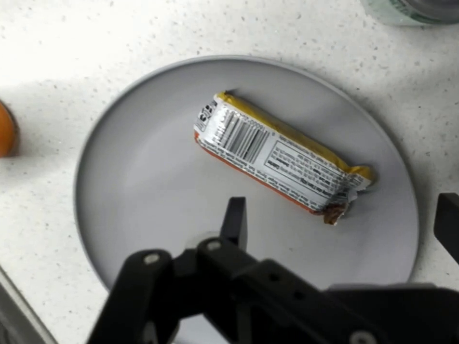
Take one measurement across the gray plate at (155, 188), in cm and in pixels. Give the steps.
True span ~ 24.3 cm
Edge pixels: (78, 171), (407, 173)
Apparent span = sqrt((407 - 78)**2 + (173 - 171)**2) = 329 px
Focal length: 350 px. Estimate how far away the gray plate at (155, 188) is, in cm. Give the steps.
Depth = focal length * true span / apparent span = 350 * 24.3 / 329 = 25.9 cm
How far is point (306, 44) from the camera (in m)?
0.232
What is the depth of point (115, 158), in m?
0.270
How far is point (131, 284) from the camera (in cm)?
9.5
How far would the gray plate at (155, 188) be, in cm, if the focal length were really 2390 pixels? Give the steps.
Depth = focal length * true span / apparent span = 2390 * 24.3 / 329 = 176.5 cm
